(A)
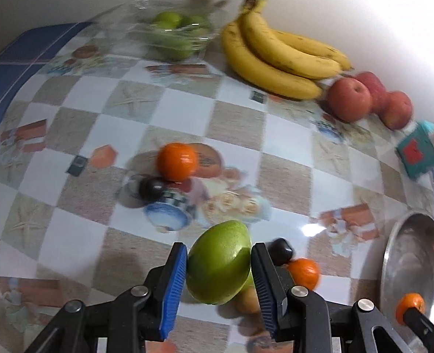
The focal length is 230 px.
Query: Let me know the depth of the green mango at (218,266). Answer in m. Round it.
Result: 0.11 metres.
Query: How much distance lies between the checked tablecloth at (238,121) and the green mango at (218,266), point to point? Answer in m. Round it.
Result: 0.20 metres.
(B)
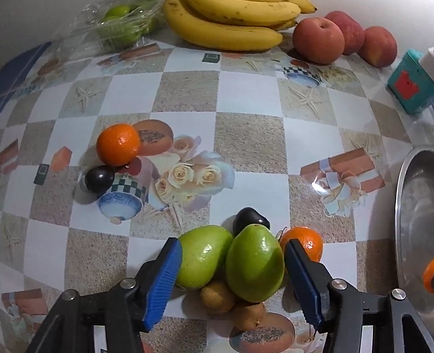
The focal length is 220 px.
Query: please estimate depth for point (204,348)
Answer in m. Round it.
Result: 0.13 metres.
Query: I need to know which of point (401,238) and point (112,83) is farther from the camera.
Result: Point (112,83).
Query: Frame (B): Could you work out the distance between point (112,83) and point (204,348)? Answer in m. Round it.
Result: 0.29 metres.
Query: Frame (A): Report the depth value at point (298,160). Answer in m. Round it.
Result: 0.26 metres.
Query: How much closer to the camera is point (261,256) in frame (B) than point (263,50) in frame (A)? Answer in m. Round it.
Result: 0.16 metres.
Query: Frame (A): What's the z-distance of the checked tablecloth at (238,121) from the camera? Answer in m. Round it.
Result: 0.27 metres.
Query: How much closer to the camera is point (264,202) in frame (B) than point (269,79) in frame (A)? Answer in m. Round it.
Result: 0.11 metres.
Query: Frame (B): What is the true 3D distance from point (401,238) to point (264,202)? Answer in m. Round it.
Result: 0.16 metres.
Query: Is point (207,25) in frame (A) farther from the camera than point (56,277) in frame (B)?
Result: Yes.
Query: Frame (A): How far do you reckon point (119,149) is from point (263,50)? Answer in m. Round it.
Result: 0.23 metres.
